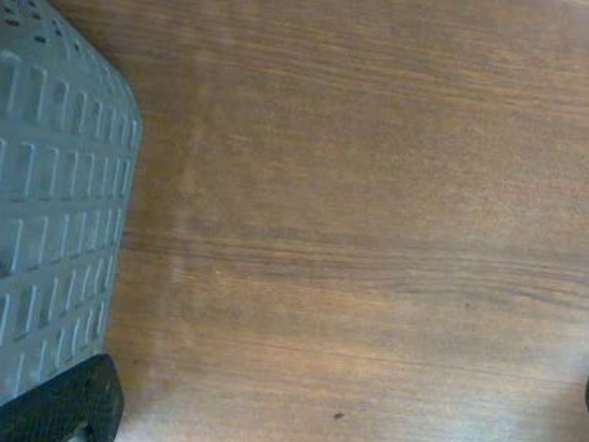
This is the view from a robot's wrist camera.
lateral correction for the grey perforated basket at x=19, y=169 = left
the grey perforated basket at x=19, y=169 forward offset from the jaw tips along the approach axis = 136 mm
